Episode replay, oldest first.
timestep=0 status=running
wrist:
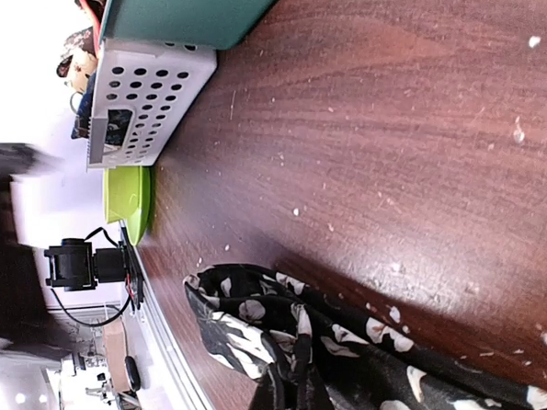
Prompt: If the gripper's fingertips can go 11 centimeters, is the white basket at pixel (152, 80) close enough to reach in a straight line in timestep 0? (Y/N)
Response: N.

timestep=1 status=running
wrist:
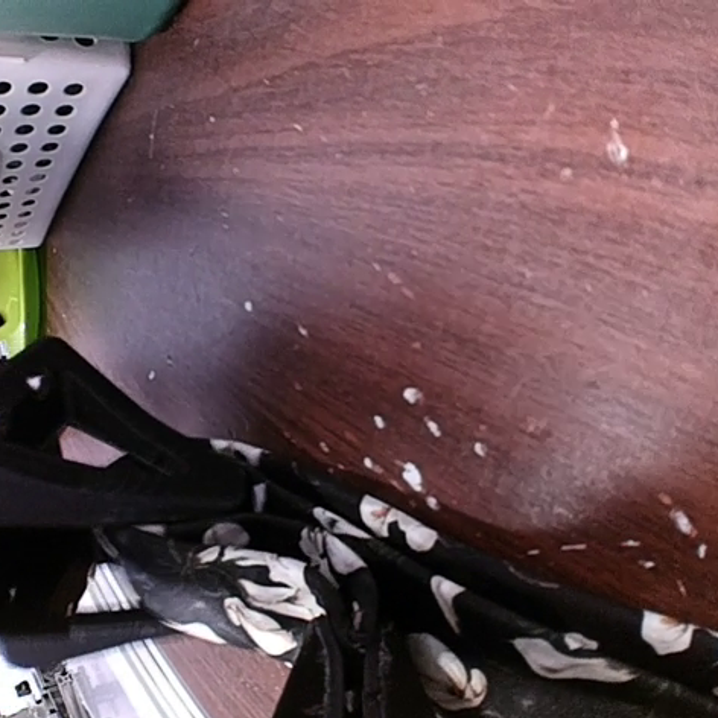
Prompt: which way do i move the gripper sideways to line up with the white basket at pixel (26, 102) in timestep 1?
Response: Left.

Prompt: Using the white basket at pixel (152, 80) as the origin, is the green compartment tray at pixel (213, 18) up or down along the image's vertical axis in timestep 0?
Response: Up.

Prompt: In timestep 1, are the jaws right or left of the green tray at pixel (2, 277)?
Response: Right.

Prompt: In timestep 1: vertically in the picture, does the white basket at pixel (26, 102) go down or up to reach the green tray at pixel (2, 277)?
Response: Down.

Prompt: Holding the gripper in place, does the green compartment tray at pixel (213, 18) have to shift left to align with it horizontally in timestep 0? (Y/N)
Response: N.

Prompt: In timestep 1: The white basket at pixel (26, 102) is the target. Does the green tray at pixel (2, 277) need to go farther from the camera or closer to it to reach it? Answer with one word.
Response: Closer.

